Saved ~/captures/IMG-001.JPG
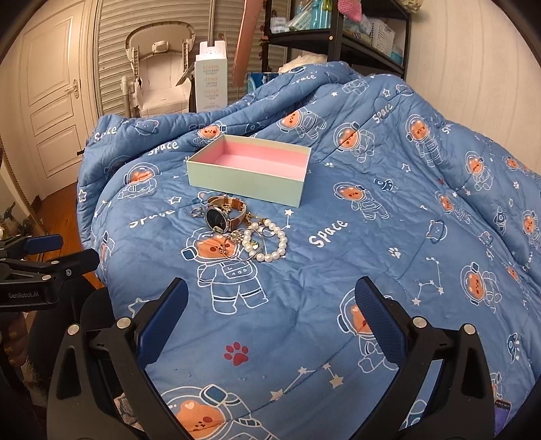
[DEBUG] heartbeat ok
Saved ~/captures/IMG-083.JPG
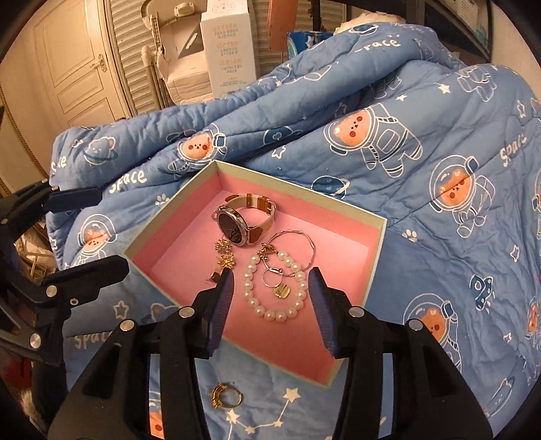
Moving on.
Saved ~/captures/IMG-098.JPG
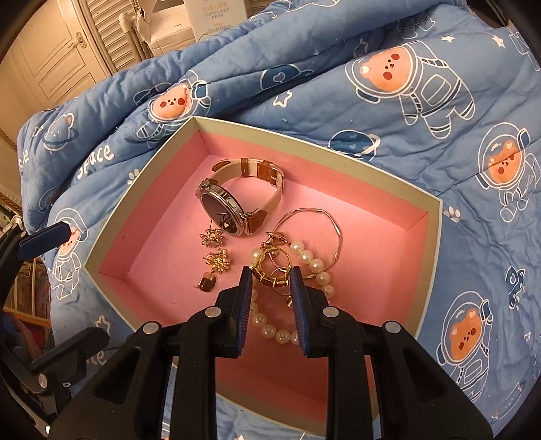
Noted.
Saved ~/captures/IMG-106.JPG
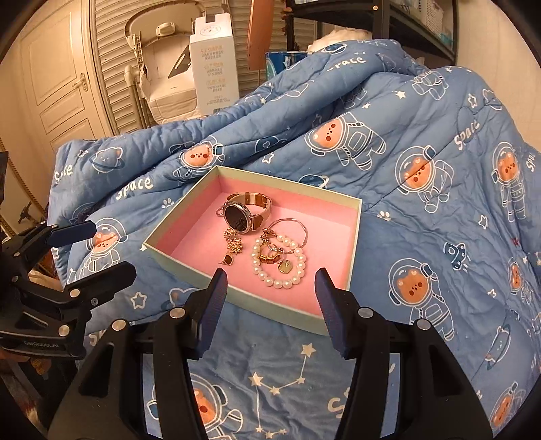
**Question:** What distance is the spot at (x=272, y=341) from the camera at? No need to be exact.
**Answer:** 7 inches

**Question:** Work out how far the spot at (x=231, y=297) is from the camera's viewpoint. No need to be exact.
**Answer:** 7 inches

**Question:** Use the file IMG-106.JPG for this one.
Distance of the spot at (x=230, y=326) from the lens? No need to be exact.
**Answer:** 7 inches

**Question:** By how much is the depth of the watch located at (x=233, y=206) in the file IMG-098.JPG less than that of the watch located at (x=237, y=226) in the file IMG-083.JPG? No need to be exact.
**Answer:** 3 inches

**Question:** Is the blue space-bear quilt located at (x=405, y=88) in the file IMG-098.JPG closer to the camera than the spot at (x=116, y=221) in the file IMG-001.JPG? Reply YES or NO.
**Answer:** YES

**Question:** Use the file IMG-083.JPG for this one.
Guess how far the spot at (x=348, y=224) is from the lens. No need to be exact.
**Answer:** 8 inches

